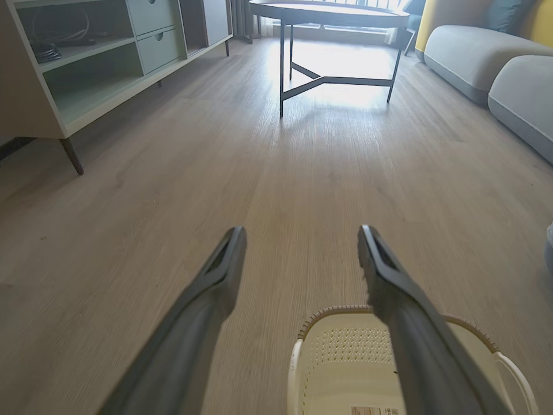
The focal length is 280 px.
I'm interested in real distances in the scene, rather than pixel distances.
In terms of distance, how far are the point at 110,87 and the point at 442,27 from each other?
239.6 cm

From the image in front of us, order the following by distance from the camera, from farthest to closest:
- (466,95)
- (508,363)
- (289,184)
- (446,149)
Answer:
1. (466,95)
2. (446,149)
3. (289,184)
4. (508,363)

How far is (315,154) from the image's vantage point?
44.28 inches

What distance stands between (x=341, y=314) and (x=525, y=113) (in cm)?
137.5

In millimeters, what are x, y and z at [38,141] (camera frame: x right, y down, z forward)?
(-995, -278, 1261)

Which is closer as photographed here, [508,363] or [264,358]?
[508,363]

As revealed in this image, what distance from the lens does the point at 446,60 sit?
186.4cm

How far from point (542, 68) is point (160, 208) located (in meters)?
1.651

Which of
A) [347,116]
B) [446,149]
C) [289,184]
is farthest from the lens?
[347,116]

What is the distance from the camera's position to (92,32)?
1193 millimetres

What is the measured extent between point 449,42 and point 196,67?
6.081 ft

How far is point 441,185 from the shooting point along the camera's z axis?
3.097 ft

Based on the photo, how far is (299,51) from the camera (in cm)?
255.9

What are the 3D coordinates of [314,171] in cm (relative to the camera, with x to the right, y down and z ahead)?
(13.8, -13.4, 103.0)

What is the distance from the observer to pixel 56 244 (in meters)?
0.795

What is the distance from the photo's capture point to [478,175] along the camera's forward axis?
3.256 feet

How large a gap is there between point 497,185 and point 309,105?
0.999 metres

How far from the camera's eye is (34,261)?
0.751 metres

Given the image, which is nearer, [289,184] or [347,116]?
[289,184]

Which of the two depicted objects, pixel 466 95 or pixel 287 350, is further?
pixel 466 95

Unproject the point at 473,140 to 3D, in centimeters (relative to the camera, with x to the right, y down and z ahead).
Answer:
(92.5, -31.4, 120.9)

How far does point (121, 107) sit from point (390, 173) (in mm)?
1372

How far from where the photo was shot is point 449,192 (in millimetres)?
911
